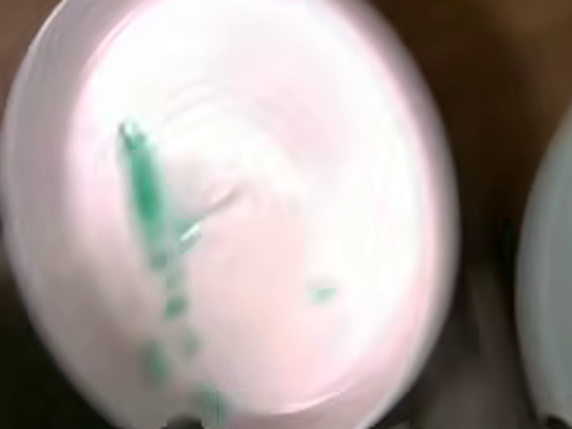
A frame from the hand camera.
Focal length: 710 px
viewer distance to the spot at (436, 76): 23.7 centimeters.
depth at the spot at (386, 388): 22.6 centimeters.
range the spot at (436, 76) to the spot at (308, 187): 5.9 centimeters.
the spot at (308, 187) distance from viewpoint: 25.0 centimeters.
